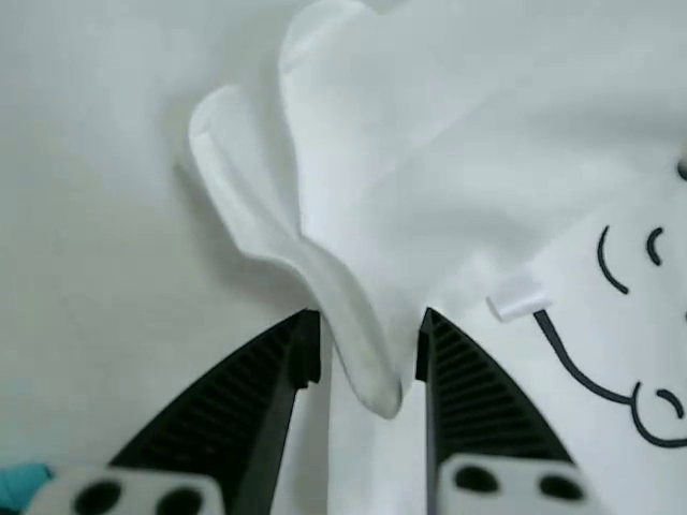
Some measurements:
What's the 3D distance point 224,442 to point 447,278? 0.085 m
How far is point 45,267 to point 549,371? 0.160 m
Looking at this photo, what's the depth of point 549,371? 0.151 m
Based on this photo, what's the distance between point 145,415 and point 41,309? 0.048 m
